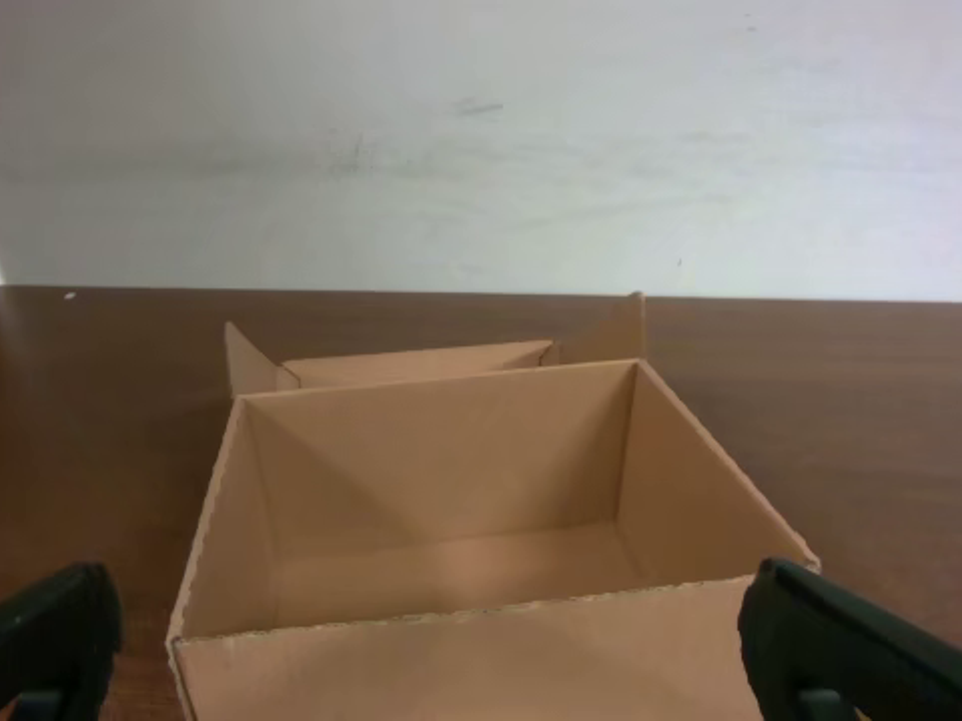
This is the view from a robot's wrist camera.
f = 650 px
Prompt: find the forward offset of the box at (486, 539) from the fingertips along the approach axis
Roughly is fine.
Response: about 20 cm

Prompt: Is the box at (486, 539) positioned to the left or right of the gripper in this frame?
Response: right

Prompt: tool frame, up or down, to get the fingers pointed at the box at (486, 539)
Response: down

